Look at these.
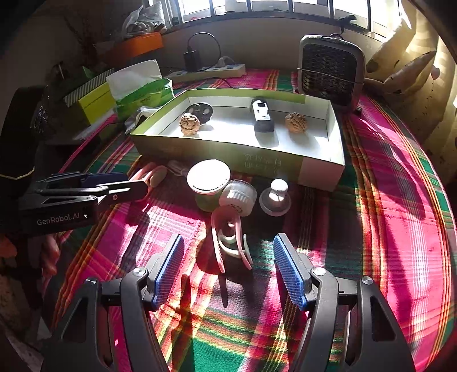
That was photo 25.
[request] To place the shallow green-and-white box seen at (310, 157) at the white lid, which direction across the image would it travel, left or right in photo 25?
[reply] Left.
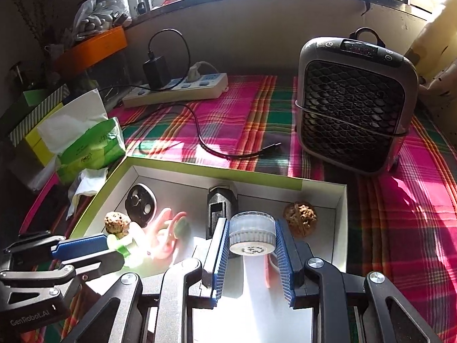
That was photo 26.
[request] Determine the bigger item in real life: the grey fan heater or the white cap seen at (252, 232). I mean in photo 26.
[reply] The grey fan heater.
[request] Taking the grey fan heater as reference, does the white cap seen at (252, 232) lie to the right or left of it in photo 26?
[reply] Left.
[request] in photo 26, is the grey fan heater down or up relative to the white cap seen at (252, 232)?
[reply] Up.
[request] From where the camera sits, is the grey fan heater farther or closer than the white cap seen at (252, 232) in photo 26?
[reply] Farther.
